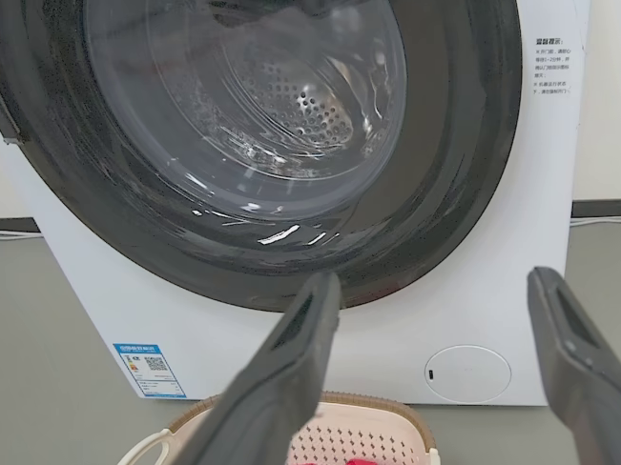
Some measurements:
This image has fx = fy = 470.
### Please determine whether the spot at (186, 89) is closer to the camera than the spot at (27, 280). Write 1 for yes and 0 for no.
1

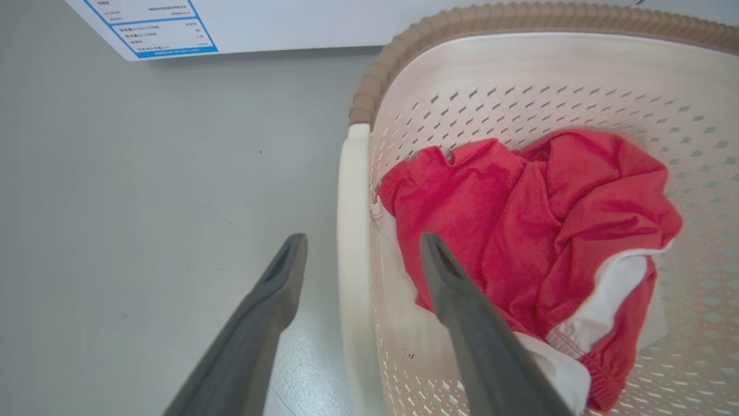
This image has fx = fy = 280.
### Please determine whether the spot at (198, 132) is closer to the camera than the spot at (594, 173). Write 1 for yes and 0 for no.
0

